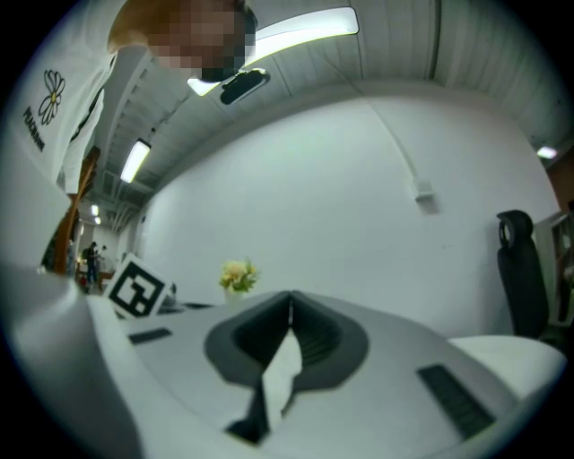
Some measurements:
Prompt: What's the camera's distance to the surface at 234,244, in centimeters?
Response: 75.6cm

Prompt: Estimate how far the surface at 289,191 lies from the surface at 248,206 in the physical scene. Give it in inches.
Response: 10.4in

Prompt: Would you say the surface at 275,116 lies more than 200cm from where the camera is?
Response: No

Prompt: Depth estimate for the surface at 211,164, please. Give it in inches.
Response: 44.2in

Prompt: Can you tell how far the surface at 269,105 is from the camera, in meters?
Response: 1.081m

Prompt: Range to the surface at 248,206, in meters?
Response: 0.787m

